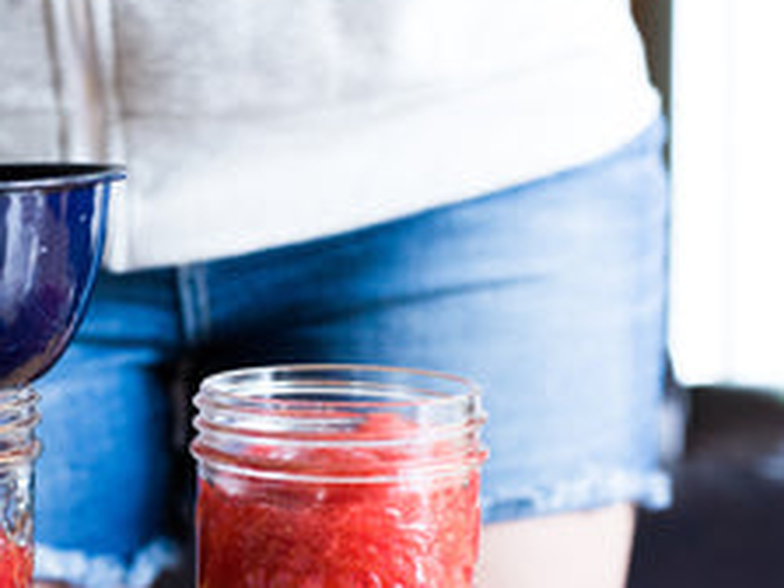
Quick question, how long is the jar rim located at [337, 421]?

3.2 inches

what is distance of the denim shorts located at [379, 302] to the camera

42.2 inches

